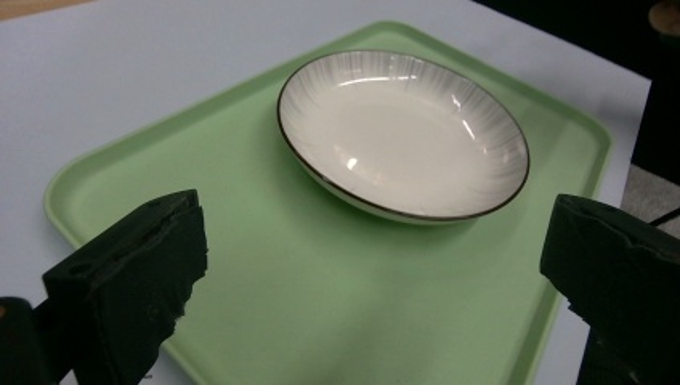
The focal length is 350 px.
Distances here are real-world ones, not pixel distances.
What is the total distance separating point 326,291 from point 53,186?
0.162 metres

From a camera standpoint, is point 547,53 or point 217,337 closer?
point 217,337

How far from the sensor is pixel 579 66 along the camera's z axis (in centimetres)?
43.3

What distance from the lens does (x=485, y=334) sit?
19.1cm

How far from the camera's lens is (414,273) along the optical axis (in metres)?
0.208

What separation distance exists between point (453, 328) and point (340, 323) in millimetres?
62

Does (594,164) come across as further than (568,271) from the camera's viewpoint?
Yes

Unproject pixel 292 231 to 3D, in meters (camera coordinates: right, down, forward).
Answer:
(-0.029, 0.024, 0.213)

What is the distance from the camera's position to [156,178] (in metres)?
0.219

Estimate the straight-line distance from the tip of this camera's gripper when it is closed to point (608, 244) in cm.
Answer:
6.3

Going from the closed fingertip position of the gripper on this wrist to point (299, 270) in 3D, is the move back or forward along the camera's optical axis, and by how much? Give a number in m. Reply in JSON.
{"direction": "forward", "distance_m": 0.084}

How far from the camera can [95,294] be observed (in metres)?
0.054

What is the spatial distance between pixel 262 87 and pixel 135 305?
0.256m

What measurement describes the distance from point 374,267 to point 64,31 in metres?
0.339

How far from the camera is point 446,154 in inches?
10.76

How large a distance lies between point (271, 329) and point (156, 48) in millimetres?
275

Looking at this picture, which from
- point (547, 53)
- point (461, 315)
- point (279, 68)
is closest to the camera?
point (461, 315)

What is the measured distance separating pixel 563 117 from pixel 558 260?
32.5 centimetres

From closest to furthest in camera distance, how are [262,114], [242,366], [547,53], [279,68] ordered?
1. [242,366]
2. [262,114]
3. [279,68]
4. [547,53]

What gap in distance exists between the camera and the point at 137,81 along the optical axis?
11.02 inches

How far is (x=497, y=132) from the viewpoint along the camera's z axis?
0.274 metres

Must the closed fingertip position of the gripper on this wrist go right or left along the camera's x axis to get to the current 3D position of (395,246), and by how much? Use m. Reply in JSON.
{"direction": "right", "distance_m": 0.025}

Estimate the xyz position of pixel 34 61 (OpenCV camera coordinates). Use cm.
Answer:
(-24.2, -10.4, 27.4)

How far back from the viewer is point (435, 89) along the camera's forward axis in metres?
0.306

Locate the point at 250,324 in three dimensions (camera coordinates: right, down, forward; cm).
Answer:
(-4.5, 6.6, 17.4)

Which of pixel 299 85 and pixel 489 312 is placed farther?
pixel 299 85

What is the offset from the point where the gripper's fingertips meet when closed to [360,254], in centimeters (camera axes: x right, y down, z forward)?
(0.2, 3.0, 9.7)
